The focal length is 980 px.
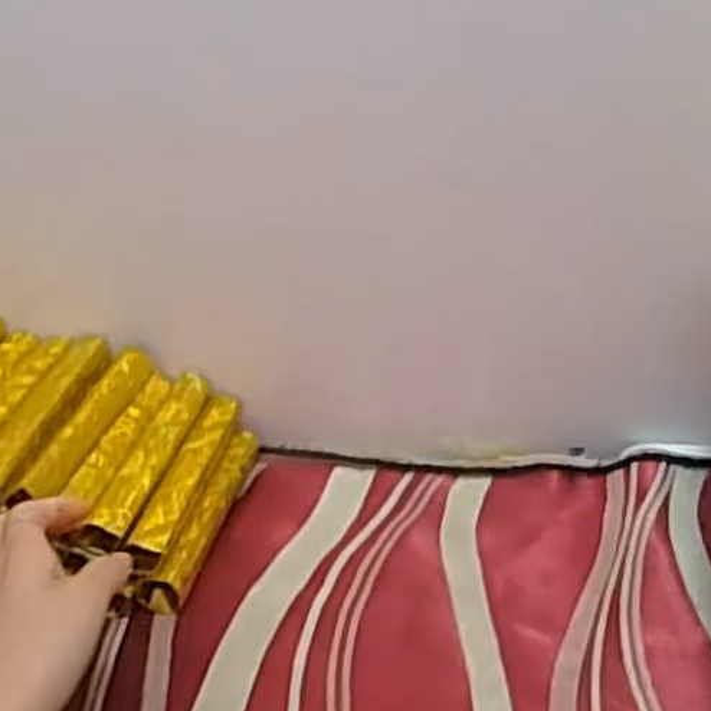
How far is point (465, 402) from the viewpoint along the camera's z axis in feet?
2.22

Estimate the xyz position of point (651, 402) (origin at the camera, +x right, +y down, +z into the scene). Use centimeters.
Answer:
(19.6, 2.9, 64.6)

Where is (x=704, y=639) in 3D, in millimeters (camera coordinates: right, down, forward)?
(171, 136, 487)

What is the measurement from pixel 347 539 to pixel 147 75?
1.896 feet

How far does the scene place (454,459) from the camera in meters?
0.63

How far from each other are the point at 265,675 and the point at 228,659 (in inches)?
0.91

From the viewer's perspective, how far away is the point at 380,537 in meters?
0.58

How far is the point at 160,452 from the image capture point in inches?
23.35

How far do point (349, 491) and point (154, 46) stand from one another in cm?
57.1

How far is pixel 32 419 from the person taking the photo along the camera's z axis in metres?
0.58

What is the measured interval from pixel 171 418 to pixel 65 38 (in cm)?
48.6

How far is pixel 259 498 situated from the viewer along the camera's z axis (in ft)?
2.04

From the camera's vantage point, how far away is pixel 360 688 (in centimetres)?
49.8

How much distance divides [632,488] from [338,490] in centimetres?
17.7

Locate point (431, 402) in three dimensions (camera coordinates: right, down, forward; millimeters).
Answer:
(53, 29, 682)

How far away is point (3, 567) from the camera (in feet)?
1.48

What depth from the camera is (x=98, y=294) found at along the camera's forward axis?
0.72m
